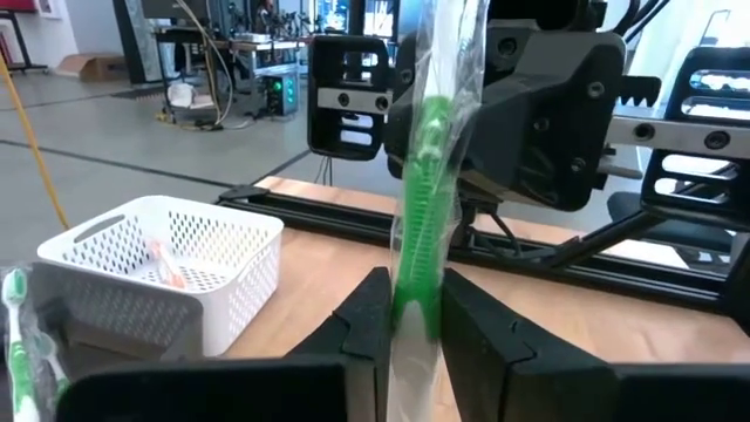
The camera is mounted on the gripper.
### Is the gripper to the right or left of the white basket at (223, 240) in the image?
right

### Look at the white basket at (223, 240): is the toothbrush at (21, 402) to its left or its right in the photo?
left

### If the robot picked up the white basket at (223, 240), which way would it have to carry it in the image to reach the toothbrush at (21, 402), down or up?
down

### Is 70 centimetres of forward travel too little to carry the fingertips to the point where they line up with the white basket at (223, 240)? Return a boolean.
false

